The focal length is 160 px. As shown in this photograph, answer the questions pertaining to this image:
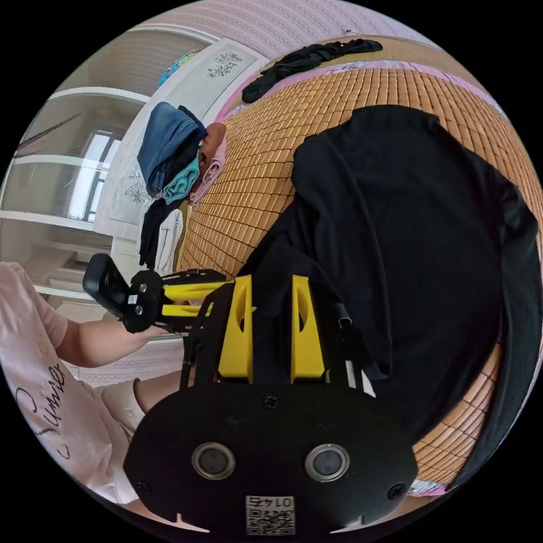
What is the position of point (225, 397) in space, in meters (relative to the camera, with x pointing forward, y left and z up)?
(0.045, 0.015, -0.041)

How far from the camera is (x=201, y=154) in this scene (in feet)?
1.45

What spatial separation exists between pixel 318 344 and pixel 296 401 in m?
0.03

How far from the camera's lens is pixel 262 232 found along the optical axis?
326 mm

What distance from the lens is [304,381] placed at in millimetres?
58

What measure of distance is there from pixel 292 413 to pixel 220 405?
0.95 inches

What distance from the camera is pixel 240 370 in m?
0.06

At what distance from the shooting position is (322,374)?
2.24 inches

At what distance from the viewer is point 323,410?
0.04m

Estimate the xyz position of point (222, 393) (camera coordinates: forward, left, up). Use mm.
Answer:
(46, 16, -41)

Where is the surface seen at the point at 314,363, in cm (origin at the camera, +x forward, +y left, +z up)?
(6.1, -1.9, -3.7)

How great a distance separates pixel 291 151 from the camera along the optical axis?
29.6cm

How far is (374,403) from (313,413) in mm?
24

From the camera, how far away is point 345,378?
54 mm

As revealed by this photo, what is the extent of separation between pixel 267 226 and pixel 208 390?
31.0cm

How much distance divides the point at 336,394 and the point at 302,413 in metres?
0.01

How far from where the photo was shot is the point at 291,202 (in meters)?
0.28
